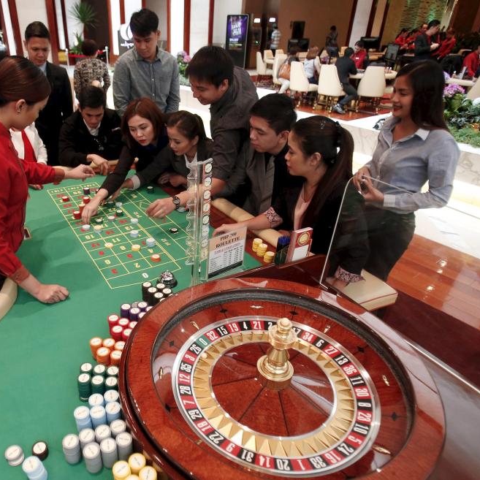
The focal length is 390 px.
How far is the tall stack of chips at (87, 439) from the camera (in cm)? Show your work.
Edges: (83, 429), (83, 448)
True size ≈ 4.3 cm
Size in pixels = 448 - 429 = 19 px
Distance from the camera = focal length × true size / size in pixels = 390 × 4.3 / 19 = 88.3 cm
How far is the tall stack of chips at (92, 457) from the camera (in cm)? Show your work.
Edges: (89, 442), (94, 474)
True size ≈ 7.0 cm
Size in pixels = √((94 - 89)² + (474 - 442)²) = 32 px
Distance from the camera = focal length × true size / size in pixels = 390 × 7.0 / 32 = 85.3 cm
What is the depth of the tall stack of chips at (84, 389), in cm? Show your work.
Edges: (83, 372), (85, 401)
True size ≈ 7.5 cm
Size in pixels = √((85 - 83)² + (401 - 372)²) = 29 px
Distance from the camera = focal length × true size / size in pixels = 390 × 7.5 / 29 = 100.9 cm
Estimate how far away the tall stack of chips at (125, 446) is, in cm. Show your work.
Edges: (122, 432), (126, 459)
True size ≈ 6.3 cm
Size in pixels = √((126 - 122)² + (459 - 432)²) = 27 px
Distance from the camera = focal length × true size / size in pixels = 390 × 6.3 / 27 = 91.0 cm
